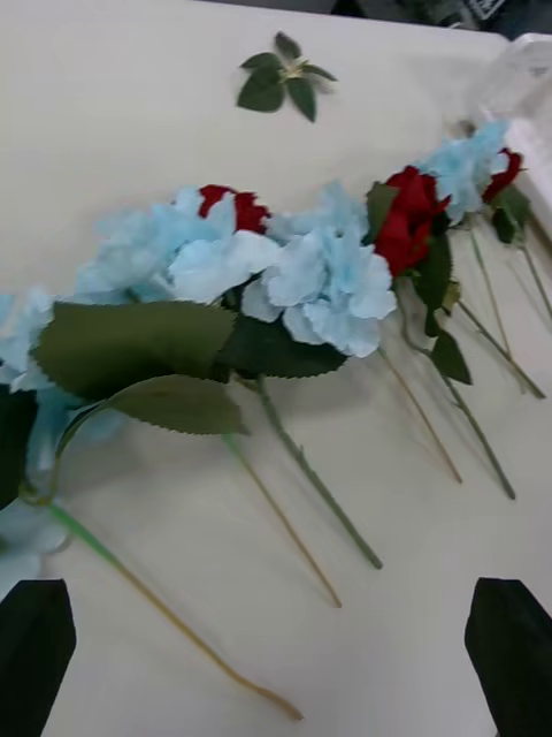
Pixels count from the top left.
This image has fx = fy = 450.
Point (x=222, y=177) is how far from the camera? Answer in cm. Point (x=222, y=177) sits about 41.3 cm away.
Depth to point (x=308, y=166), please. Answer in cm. Looks like 47.7 cm.
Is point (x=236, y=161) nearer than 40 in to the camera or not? yes
